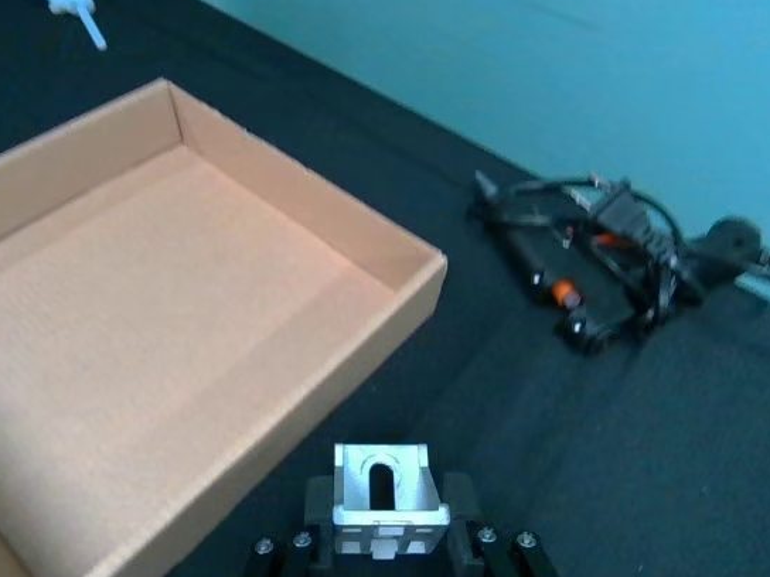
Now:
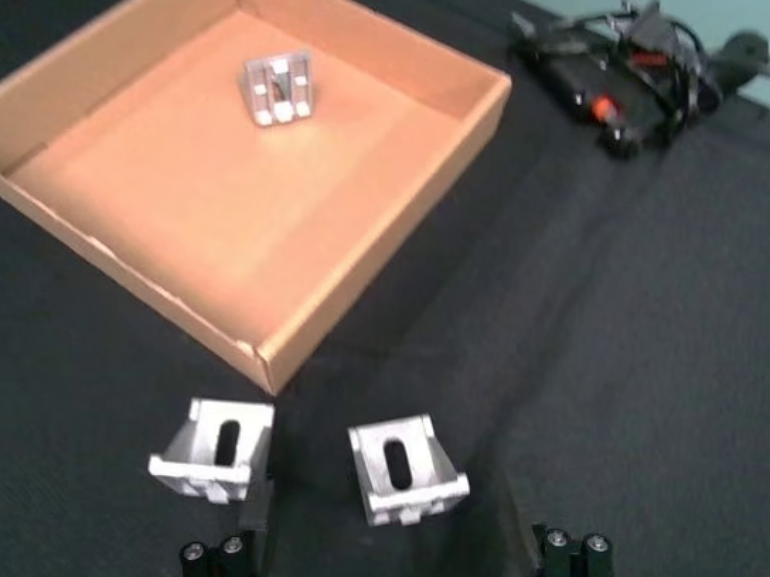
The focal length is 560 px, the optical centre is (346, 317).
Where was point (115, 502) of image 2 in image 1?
out of view
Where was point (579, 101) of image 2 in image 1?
[537, 280]
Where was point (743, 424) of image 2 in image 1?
out of view
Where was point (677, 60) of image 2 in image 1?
[649, 249]
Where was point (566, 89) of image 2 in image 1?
[525, 265]
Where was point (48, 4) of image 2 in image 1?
out of view
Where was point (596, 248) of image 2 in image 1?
[540, 471]
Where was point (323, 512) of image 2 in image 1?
out of view
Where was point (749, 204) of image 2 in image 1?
[738, 425]
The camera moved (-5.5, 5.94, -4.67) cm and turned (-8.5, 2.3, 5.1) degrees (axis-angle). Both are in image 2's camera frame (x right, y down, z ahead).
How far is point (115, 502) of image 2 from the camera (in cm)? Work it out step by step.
Same point in image 1: out of view, so can't triangulate
Depth ~ 22.6 cm
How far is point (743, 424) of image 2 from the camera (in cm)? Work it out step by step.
Same point in image 1: out of view, so can't triangulate
Depth ~ 25.1 cm
